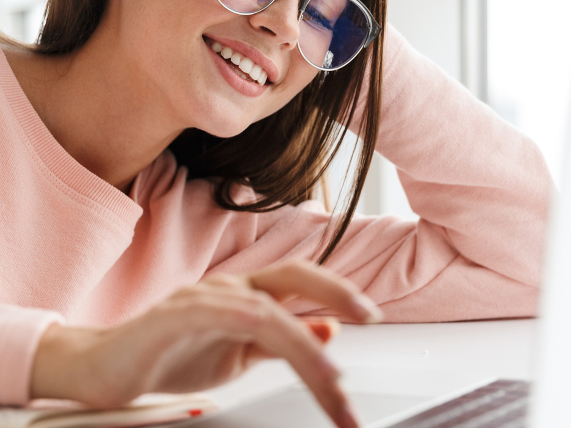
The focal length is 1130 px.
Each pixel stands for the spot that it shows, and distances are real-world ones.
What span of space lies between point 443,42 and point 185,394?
168cm

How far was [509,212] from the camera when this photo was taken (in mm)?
1404

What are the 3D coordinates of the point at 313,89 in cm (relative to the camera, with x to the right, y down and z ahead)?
(3, -15, 138)

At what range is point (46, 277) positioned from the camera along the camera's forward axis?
1.16 m

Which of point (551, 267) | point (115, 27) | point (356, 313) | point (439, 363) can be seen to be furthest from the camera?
point (115, 27)

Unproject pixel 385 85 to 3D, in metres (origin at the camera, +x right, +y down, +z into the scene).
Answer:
(0.12, -0.15, 1.39)

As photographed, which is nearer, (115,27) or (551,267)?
(551,267)

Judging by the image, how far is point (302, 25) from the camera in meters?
1.17

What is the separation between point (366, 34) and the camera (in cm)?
123

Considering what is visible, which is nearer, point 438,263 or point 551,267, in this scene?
point 551,267

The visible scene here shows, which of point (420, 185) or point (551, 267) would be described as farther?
point (420, 185)

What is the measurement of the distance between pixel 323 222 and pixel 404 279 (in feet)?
0.50

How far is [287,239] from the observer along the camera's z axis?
143cm

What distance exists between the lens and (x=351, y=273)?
1401mm

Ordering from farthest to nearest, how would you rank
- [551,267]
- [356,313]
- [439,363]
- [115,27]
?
[115,27]
[439,363]
[356,313]
[551,267]

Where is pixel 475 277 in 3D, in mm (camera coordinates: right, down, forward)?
(222, 75, 1361)

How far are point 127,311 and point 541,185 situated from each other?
1.78 feet

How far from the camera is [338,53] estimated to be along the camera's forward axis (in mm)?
1223

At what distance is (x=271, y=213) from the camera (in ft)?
4.78

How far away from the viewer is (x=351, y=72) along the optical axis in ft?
4.42

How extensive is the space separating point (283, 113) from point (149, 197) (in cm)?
20

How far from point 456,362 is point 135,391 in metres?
0.44

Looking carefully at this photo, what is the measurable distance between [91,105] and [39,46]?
0.34 ft
